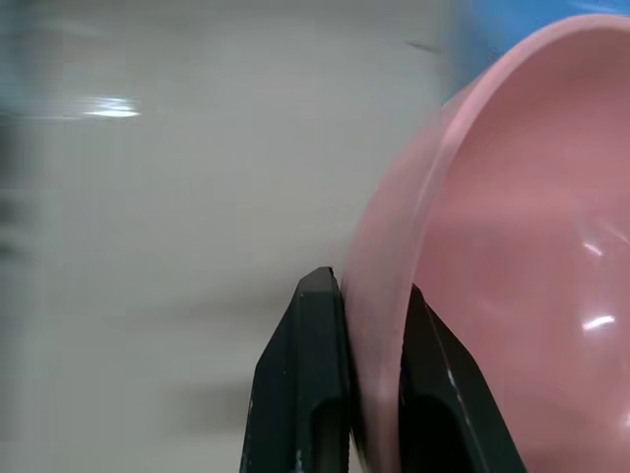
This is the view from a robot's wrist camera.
Q: Distance of point (388, 346) from the lens?
A: 60 millimeters
Q: If I'm looking through this camera, how far away is point (381, 348)?
A: 61 millimeters
Q: How much extra depth does point (616, 261) have over point (437, 350)?
A: 72 millimeters
Q: From this vantage point, how far off is point (467, 365)?
A: 63 millimeters
Q: Looking at this photo, what's the depth of point (374, 373)?
A: 61 millimeters
Q: Distance of point (467, 365) relative to point (356, 377)?
A: 18 millimeters
